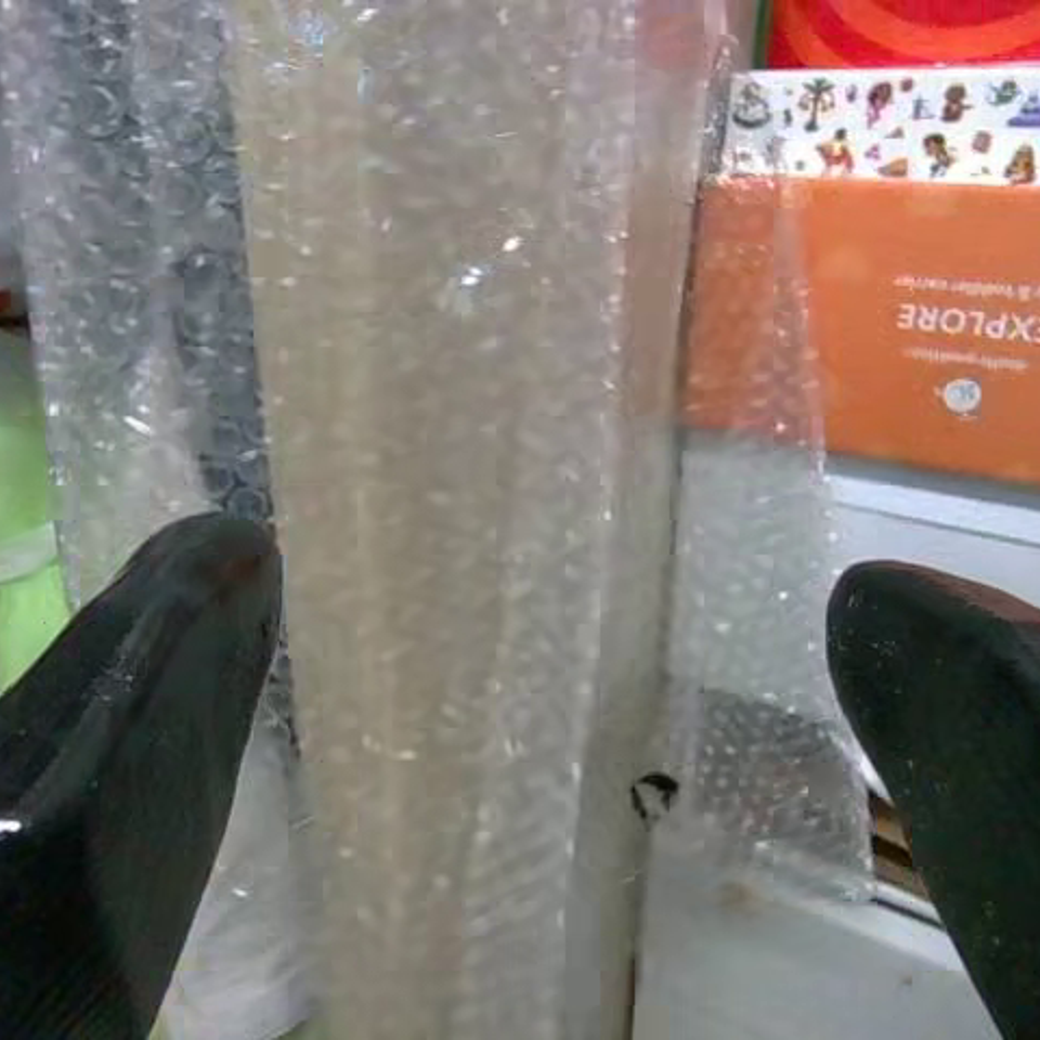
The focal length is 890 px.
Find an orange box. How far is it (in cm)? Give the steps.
Location: (999, 330)
Opposite edges: (936, 469), (950, 186)
Apparent span = √((950 - 936)² + (469 - 186)²) = 283 px
True span ≈ 13.3 cm
Distance from the camera = focal length · true span / apparent span = 890 · 13.3 / 283 = 41.8 cm
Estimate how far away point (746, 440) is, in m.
0.475
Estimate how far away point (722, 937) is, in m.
0.622
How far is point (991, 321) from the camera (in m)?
0.408
